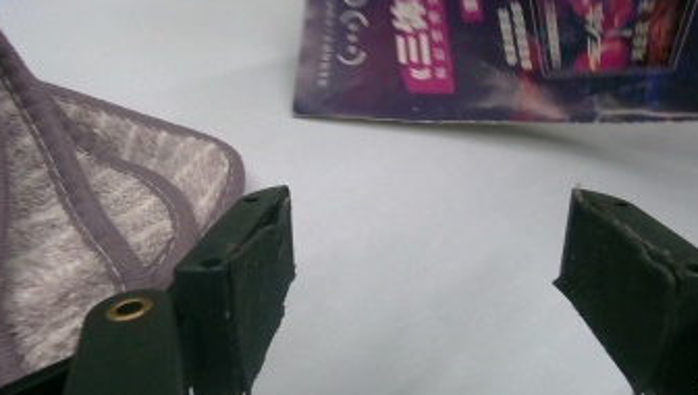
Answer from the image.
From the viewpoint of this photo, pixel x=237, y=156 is 7.4 inches away.
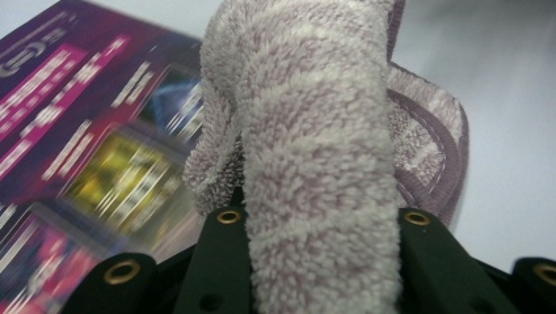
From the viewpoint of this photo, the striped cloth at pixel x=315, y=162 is 2.3 inches away.
